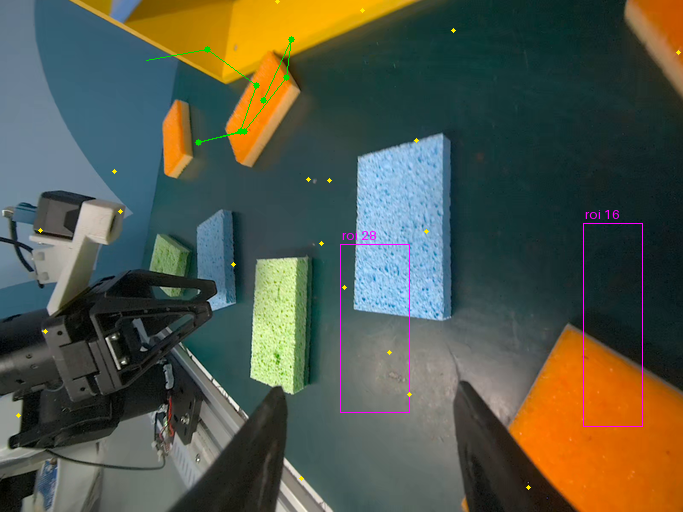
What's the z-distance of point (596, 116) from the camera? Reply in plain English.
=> About 14.6 cm.
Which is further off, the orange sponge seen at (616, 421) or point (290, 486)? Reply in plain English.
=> Point (290, 486), by depth.
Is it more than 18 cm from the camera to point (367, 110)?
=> Yes
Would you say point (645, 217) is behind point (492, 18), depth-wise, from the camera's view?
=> No
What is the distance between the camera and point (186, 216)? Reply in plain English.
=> Somewhere near 51.4 cm.
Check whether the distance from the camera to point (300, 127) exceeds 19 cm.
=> Yes
